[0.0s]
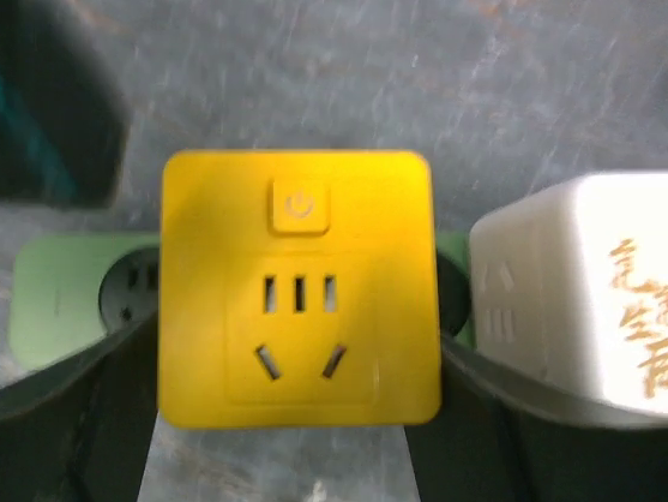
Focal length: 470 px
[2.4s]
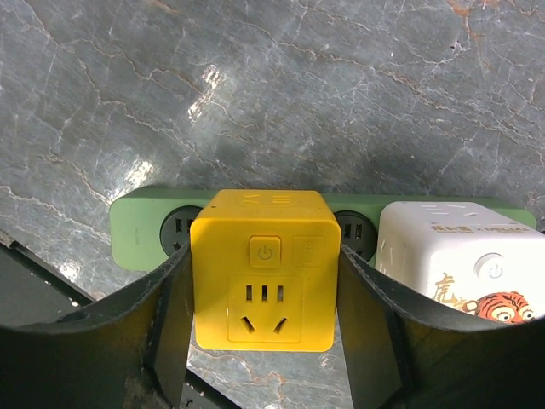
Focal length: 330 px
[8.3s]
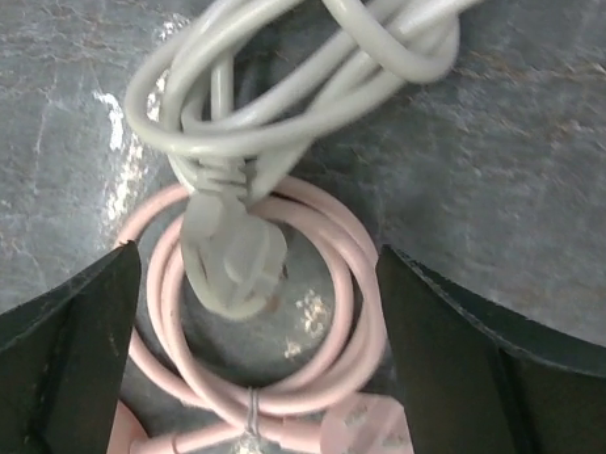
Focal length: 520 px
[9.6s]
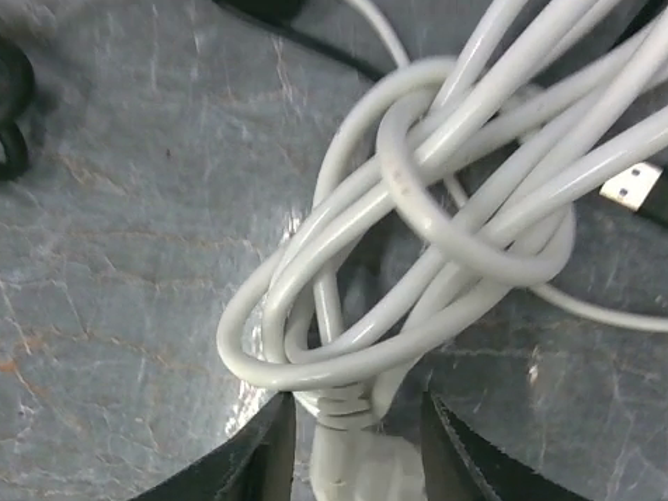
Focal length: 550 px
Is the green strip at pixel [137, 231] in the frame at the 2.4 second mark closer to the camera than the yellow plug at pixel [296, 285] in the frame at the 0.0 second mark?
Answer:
no
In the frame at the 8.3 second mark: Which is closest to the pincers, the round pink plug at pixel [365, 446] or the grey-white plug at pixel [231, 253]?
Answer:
grey-white plug
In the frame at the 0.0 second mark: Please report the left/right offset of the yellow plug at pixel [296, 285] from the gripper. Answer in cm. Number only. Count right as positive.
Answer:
0.5
